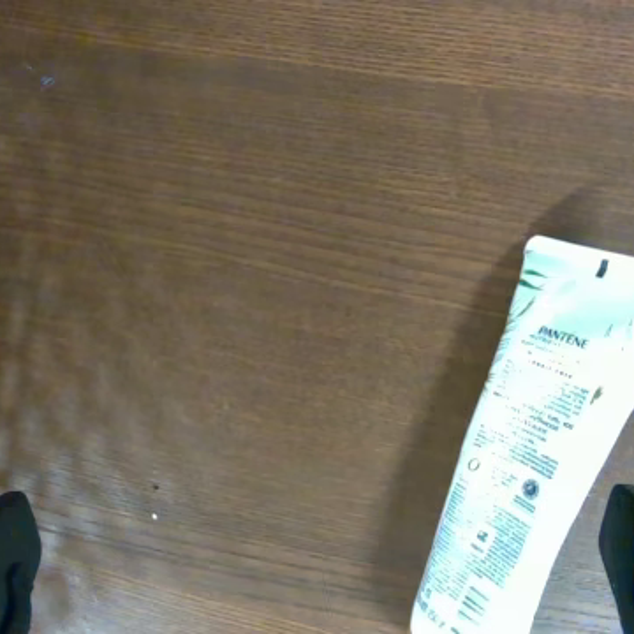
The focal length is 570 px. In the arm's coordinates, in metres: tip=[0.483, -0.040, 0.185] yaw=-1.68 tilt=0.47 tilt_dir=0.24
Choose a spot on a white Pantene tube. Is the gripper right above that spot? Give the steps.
White Pantene tube: at (601, 307)
Where the gripper would land: (387, 379)
Offset right in the image: about 0.089 m
Offset up in the image: about 0.037 m
Image right, in the arm's axes = (cos(yaw), sin(yaw)) = (cos(-1.68), sin(-1.68)) = (-0.109, -0.994)
Image up, in the arm's axes = (-sin(yaw), cos(yaw)) = (0.994, -0.109)
Move = offset right * image right + offset up * image up = 0.089 * (-0.109, -0.994) + 0.037 * (0.994, -0.109) = (0.027, -0.092) m
Goal = tip + move = (0.483, -0.040) + (0.027, -0.092) = (0.510, -0.132) m
Length of the move = sqrt(0.027^2 + (-0.092)^2) = 0.096 m
Lined up (within 0.02 m)? 0.096 >= 0.02, so no
